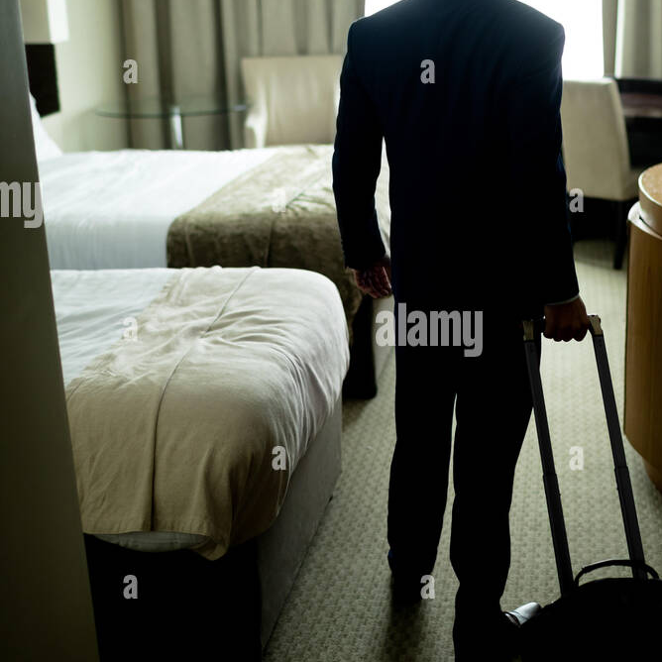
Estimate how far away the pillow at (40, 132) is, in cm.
467.2
